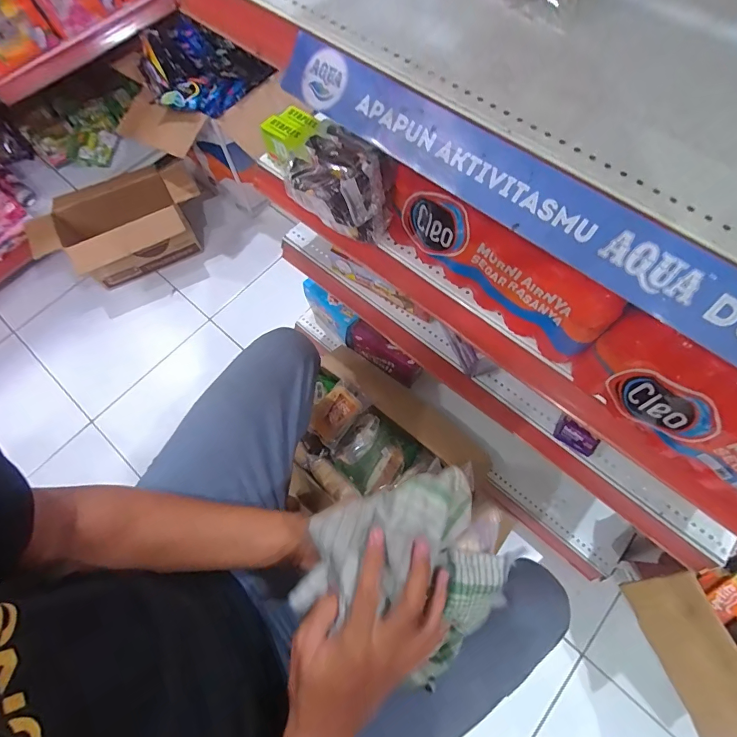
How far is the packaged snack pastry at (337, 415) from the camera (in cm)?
84.8
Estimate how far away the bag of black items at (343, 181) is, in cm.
51.7
